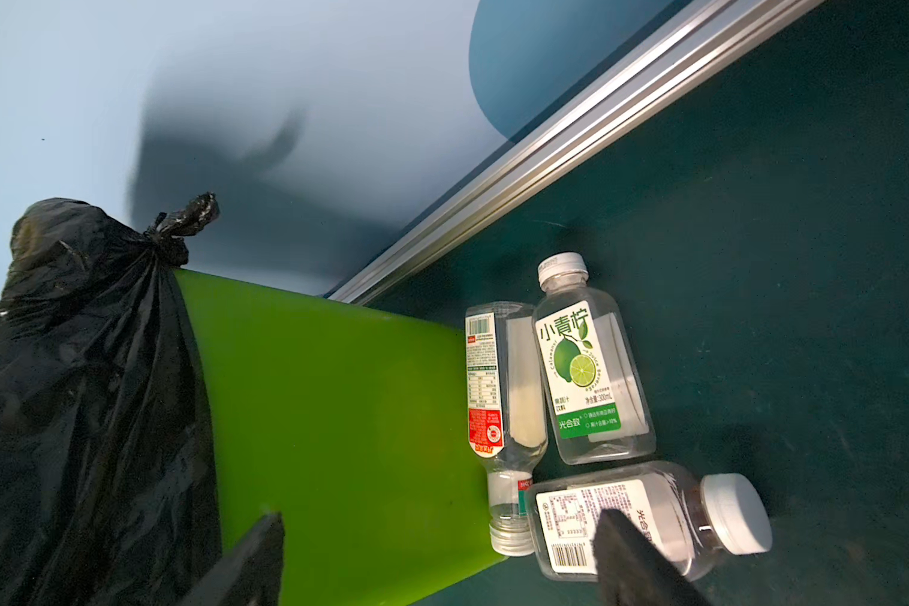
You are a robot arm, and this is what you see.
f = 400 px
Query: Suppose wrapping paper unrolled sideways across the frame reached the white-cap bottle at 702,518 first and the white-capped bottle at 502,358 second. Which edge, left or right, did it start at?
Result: right
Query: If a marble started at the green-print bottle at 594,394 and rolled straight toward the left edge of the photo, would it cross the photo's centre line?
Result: yes
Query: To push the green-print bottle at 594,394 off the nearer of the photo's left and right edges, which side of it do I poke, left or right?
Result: left
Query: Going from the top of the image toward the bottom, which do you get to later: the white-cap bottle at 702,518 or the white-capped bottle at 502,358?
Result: the white-cap bottle
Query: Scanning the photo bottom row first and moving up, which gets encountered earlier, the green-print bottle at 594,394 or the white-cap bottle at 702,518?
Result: the white-cap bottle
